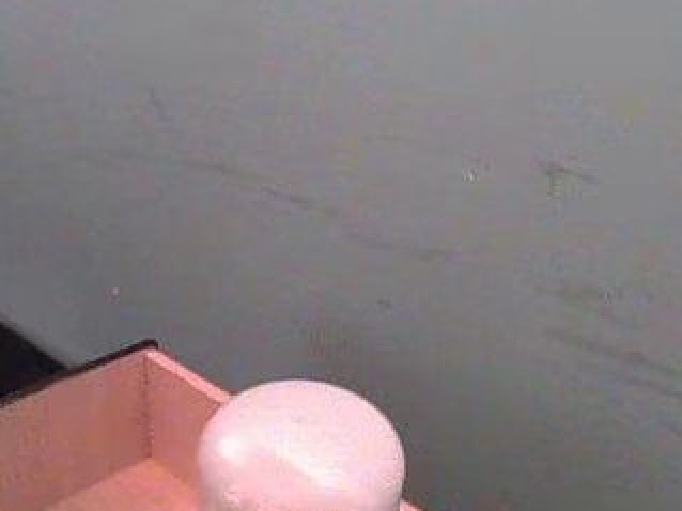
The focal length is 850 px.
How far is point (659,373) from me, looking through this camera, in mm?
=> around 300 millimetres
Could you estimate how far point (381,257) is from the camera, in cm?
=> around 36.8 centimetres
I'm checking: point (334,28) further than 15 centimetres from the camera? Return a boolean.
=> true
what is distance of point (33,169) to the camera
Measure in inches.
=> around 21.3 inches
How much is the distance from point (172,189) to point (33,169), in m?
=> around 0.145 metres
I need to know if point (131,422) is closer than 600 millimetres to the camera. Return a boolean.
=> true
